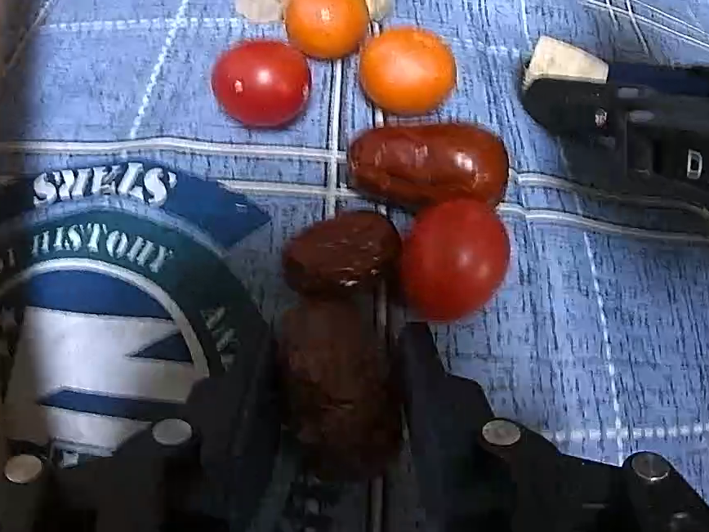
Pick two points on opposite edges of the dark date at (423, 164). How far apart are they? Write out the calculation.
Real size ≈ 4.6 cm
Opposite edges: (349, 166), (508, 163)
Size in the image = sqrt((508 - 349)^2 + (166 - 163)^2) = 159 px
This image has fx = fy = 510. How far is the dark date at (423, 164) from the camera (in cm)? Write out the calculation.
Distance from the camera = focal length * real size / size in the image = 510 * 4.6 / 159 = 14.8 cm
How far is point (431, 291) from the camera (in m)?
0.121
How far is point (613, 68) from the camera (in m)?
0.177
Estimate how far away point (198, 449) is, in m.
0.075
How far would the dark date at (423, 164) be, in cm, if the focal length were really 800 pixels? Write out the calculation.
Distance from the camera = focal length * real size / size in the image = 800 * 4.6 / 159 = 23.1 cm
